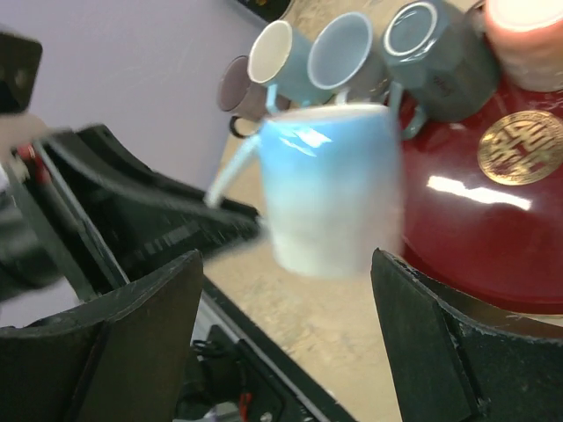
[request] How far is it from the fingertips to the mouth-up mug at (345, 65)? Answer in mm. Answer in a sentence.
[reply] The Euclidean distance from the gripper fingertips to the mouth-up mug at (345, 65) is 338 millimetres.
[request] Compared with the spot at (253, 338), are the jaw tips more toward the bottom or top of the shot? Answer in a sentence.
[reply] The jaw tips are nearer the top of the shot than the spot at (253, 338).
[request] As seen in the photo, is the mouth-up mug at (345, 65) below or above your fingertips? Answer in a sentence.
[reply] In the photo, the mouth-up mug at (345, 65) is above the fingertips.
